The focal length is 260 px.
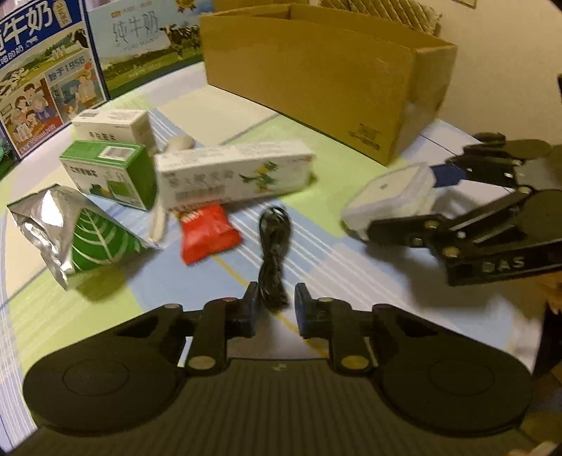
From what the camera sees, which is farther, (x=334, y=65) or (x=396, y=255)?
(x=334, y=65)

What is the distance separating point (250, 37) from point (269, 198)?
214 millimetres

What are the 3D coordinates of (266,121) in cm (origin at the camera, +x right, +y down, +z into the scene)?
(-1.7, -13.0, 31.3)

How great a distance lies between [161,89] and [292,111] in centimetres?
26.9

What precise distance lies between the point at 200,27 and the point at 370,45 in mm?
285

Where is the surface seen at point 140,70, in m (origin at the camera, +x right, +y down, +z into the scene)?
(-0.276, -0.306, 0.401)

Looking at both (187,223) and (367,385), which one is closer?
(367,385)

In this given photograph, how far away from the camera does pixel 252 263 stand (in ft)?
0.625

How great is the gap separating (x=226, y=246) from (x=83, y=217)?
0.399 feet

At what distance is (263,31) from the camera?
244mm

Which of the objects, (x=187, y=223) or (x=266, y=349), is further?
(x=187, y=223)

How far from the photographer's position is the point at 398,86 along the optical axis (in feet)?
0.622

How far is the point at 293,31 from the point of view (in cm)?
22.1

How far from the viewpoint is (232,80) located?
1.144ft

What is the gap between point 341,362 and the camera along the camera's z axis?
6.0 cm

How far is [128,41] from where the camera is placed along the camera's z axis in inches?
13.40

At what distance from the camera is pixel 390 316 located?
8.4cm

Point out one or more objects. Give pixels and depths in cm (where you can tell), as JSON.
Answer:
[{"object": "foil leaf pouch", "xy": [70, 231], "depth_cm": 15.3}, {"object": "coiled black cable", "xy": [272, 245]}, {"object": "green box", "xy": [109, 172], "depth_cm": 19.0}, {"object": "adapter", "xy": [390, 196], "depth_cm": 15.8}, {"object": "red packet", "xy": [207, 235], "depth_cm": 18.6}, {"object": "small white box", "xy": [112, 124], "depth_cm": 19.8}]
